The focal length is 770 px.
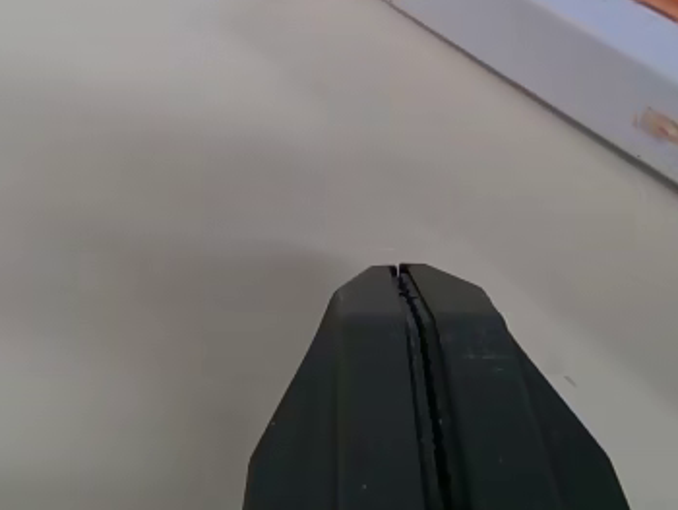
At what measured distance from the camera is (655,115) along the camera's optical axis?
123 mm

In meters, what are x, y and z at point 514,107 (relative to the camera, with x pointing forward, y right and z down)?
(0.145, 0.033, -0.028)

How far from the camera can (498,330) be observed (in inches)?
2.95

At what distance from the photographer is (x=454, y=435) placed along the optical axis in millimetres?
64

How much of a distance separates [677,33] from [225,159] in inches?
3.12

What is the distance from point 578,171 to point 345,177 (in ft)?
0.138

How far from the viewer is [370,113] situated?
0.146 m

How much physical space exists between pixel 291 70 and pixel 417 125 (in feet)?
0.092

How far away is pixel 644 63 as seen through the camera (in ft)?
0.386

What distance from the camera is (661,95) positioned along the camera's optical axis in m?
0.119

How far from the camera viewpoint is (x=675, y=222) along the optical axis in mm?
132

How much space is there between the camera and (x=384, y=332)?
0.074m

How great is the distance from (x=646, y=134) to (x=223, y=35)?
0.084m

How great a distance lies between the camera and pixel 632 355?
0.400ft

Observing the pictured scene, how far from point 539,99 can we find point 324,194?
0.046 m

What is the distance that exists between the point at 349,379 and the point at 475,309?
0.017 meters

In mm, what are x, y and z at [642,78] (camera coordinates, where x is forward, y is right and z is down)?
(120, 48, -28)

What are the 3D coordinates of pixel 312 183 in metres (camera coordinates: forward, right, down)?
(0.138, -0.005, -0.013)
